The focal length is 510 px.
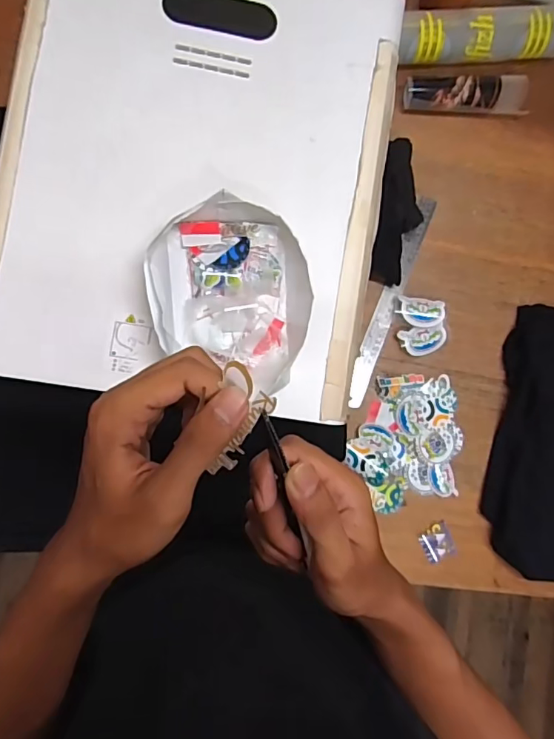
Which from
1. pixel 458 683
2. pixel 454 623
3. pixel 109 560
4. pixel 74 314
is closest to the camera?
pixel 109 560

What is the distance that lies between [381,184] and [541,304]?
33.9 centimetres

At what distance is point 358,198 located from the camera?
553 mm

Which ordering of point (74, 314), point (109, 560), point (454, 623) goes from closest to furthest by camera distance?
point (109, 560)
point (74, 314)
point (454, 623)

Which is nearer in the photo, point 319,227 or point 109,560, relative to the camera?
point 109,560

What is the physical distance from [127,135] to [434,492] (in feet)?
1.930

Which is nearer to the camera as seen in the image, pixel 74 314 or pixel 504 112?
pixel 74 314

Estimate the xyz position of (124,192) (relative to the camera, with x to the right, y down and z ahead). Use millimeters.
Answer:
(-153, -178, 510)

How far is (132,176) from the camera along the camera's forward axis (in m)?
0.511

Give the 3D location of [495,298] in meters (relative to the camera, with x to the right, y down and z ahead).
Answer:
(0.322, -0.105, 0.747)

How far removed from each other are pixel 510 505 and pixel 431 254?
0.374 metres

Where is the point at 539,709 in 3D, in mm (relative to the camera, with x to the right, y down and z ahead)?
(802, 1040, 1552)

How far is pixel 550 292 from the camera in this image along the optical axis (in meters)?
0.752

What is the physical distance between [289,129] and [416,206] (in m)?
0.247

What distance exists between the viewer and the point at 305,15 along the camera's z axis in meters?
0.556

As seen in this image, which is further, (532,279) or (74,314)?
(532,279)

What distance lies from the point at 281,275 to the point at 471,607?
1393 mm

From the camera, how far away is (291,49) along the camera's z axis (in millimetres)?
556

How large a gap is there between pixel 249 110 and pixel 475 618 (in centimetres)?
154.4

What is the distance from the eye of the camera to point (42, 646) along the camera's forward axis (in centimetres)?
27.4

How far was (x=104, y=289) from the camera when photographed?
0.514 m

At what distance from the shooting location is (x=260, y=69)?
1.805 ft

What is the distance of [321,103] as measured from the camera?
1.825ft
